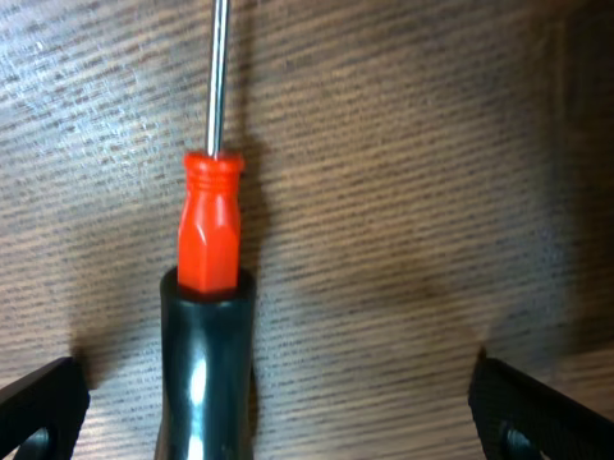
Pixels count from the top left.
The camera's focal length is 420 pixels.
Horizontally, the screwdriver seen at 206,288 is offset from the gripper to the left.
